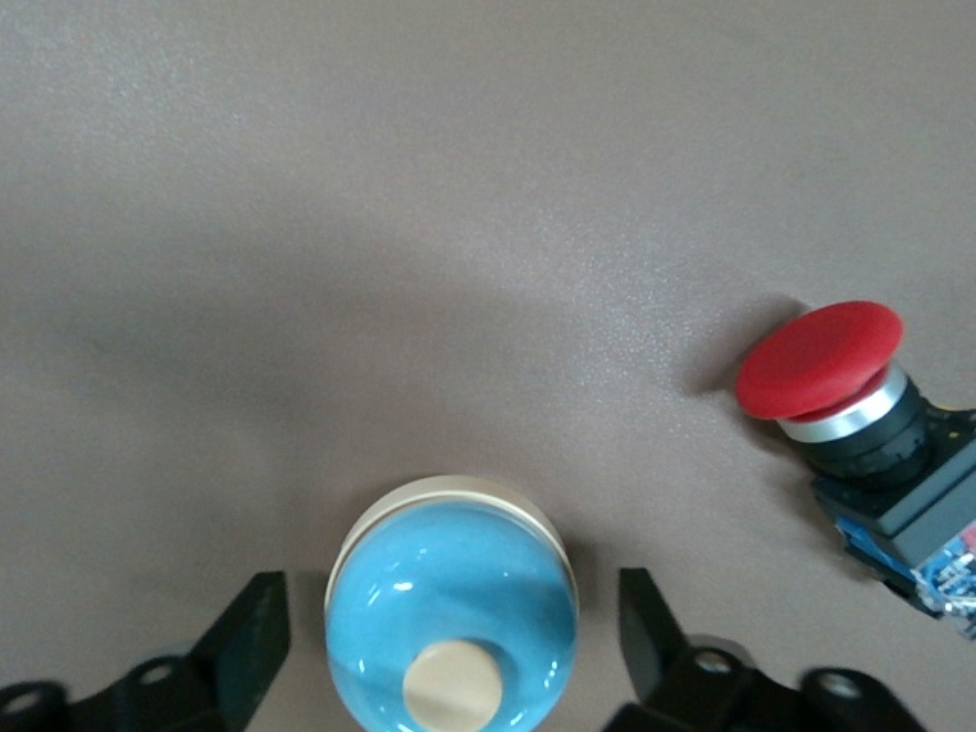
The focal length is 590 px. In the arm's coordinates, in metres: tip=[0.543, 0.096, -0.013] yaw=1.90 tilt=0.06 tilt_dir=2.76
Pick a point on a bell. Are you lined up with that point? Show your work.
Bell: at (459, 597)
Going straight down, the gripper lands at: (452, 583)
Offset right in the picture ≈ 0.003 m
Offset up in the picture ≈ 0.015 m (measured parallel to the ground, though from here the point appears below the landing spot)
Picture right, in the arm's axes = (cos(yaw), sin(yaw)) = (cos(1.90), sin(1.90)) = (-0.323, 0.946)
Picture up, in the arm's axes = (-sin(yaw), cos(yaw)) = (-0.946, -0.323)
Move = offset right * picture right + offset up * picture up = 0.003 * (-0.323, 0.946) + 0.015 * (-0.946, -0.323) = (-0.015, -0.002) m
New position = tip + move = (0.543, 0.096) + (-0.015, -0.002) = (0.528, 0.094) m
Length of the move = sqrt((-0.015)^2 + (-0.002)^2) = 0.015 m
Lined up (within 0.02 m)? 0.015 < 0.02, so yes
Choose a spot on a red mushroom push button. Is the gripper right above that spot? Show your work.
Red mushroom push button: at (847, 398)
Going straight down, the gripper lands at: (452, 583)
Offset right in the picture ≈ 0.089 m
Offset up in the picture ≈ 0.054 m
Picture right, in the arm's axes = (cos(yaw), sin(yaw)) = (cos(1.90), sin(1.90)) = (-0.323, 0.946)
Picture up, in the arm's axes = (-sin(yaw), cos(yaw)) = (-0.946, -0.323)
Move = offset right * picture right + offset up * picture up = 0.089 * (-0.323, 0.946) + 0.054 * (-0.946, -0.323) = (-0.080, 0.067) m
New position = tip + move = (0.543, 0.096) + (-0.080, 0.067) = (0.463, 0.163) m
Length of the move = sqrt((-0.080)^2 + 0.067^2) = 0.104 m
Lined up (within 0.02 m)? 0.104 >= 0.02, so no
